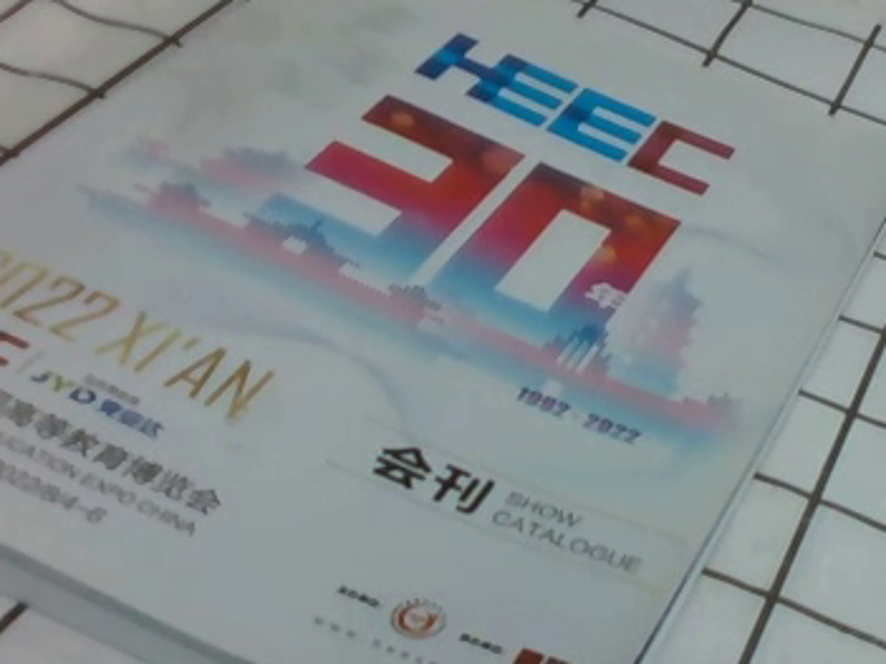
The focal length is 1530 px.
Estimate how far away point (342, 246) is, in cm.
40.3
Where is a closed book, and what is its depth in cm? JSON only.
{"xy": [382, 311], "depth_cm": 38.8}
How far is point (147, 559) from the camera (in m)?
0.32
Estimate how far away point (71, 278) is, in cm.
37.4
